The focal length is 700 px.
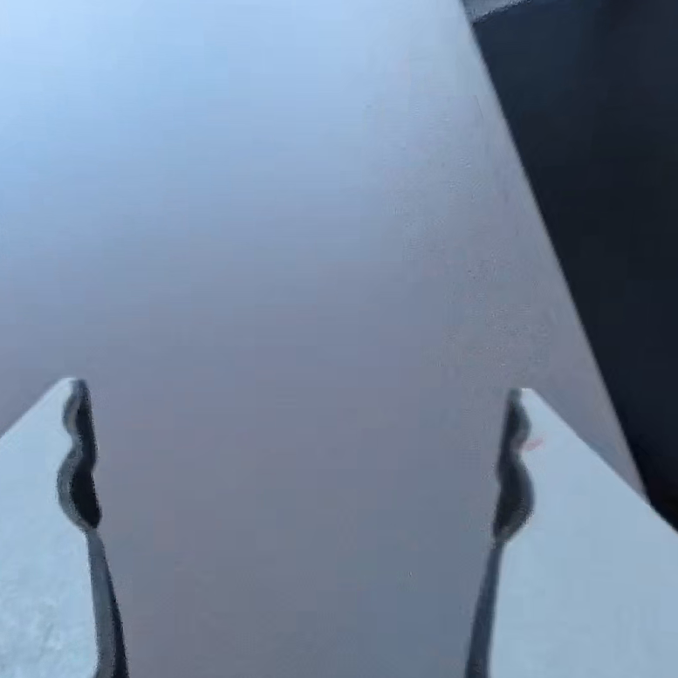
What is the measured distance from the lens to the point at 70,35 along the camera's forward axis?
24.0 cm

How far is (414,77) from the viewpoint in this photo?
24.8cm

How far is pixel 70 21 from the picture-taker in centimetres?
24.3

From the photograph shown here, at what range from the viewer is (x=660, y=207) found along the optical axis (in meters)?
0.608

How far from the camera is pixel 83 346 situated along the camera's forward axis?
0.181 m

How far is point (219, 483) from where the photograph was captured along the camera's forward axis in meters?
0.166

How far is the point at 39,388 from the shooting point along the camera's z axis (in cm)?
17.3

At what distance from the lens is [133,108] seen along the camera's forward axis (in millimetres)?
227
